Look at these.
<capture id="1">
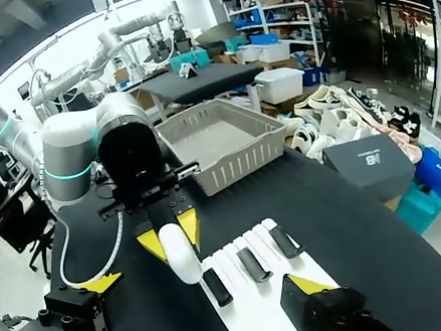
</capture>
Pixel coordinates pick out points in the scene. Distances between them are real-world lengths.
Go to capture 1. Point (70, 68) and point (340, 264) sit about 1.711m from each other.
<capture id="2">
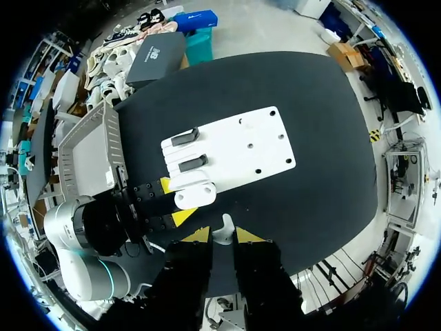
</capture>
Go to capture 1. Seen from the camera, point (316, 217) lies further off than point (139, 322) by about 0.091m.
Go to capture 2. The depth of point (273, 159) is 0.325m.
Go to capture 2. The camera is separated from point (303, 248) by 0.348m.
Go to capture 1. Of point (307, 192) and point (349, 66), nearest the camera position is point (307, 192).
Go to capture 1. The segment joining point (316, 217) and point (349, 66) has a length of 4.250m.
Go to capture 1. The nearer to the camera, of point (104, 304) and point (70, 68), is point (104, 304).
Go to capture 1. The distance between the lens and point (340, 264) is 0.260m.
